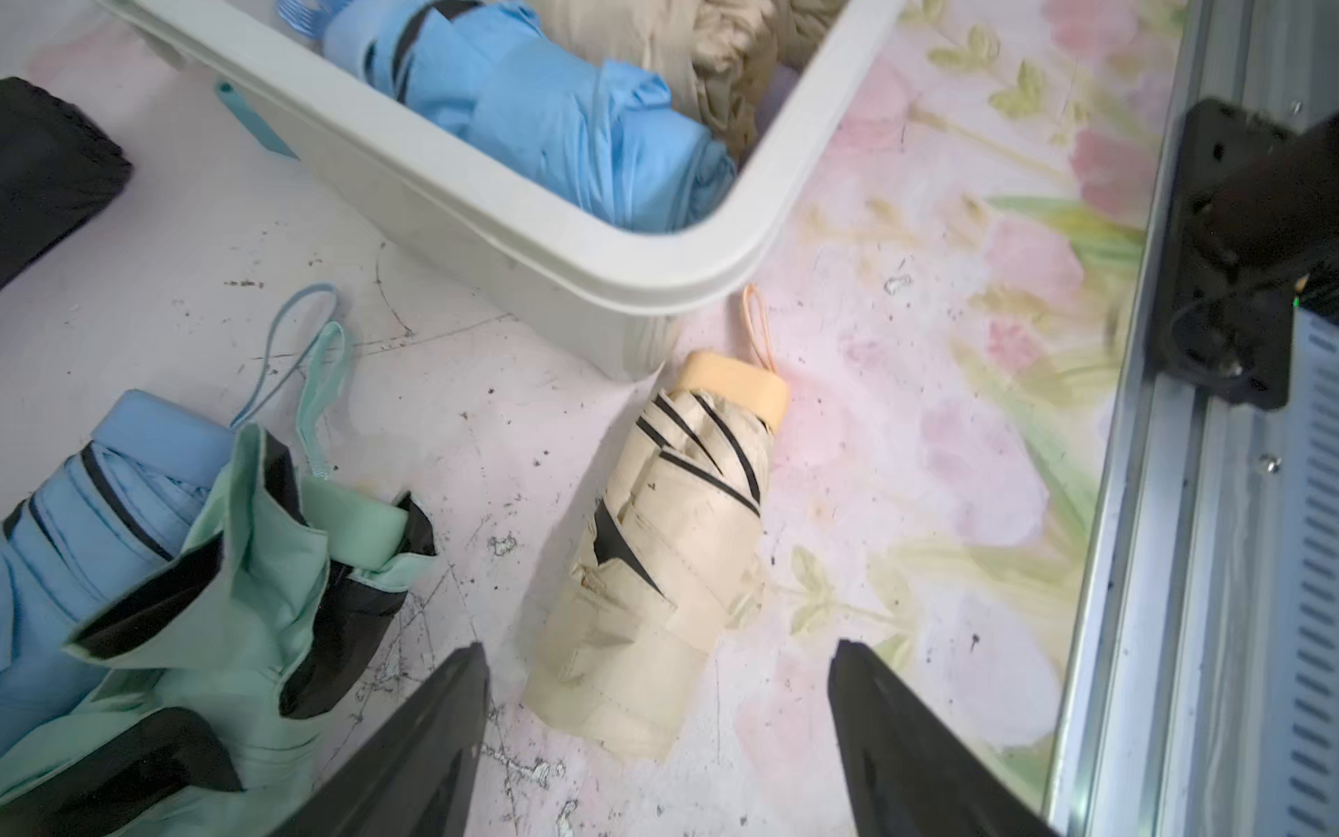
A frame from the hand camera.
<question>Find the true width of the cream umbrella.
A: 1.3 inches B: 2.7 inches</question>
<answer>B</answer>
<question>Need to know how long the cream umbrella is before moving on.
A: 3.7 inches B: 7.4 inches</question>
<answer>B</answer>
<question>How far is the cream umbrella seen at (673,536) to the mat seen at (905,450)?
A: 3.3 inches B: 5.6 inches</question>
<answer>B</answer>
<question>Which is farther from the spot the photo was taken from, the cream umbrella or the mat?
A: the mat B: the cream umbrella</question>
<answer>A</answer>
